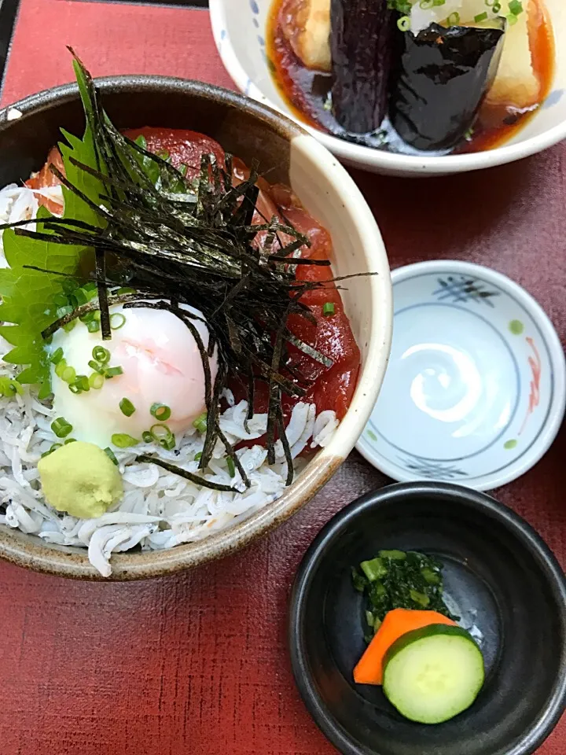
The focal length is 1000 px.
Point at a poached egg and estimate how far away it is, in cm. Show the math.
Location: (141, 377)
Edges: (54, 404), (207, 346)
Size in the image = √((207 - 54)² + (404 - 346)²) = 164 px
Actual size ≈ 5.1 cm
Depth = focal length · actual size / size in the image = 1000 · 5.1 / 164 = 31.1 cm
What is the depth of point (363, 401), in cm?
30.0
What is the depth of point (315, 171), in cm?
31.8
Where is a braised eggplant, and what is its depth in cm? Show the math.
Location: (442, 82)
Edges: (409, 144), (474, 27)
Size in the image = √((474 - 409)² + (144 - 27)²) = 134 px
Actual size ≈ 4.8 cm
Depth = focal length · actual size / size in the image = 1000 · 4.8 / 134 = 35.8 cm
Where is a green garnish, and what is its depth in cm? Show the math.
Location: (400, 583)
Edges: (353, 582), (442, 584)
Size in the image = √((442 - 353)² + (584 - 582)²) = 89 px
Actual size ≈ 3.3 cm
Depth = focal length · actual size / size in the image = 1000 · 3.3 / 89 = 37.1 cm
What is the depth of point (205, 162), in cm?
32.2
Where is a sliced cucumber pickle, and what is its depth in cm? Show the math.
Location: (433, 673)
Edges: (389, 701), (476, 645)
Size in the image = √((476 - 389)² + (701 - 645)²) = 103 px
Actual size ≈ 3.6 cm
Depth = focal length · actual size / size in the image = 1000 · 3.6 / 103 = 35.0 cm
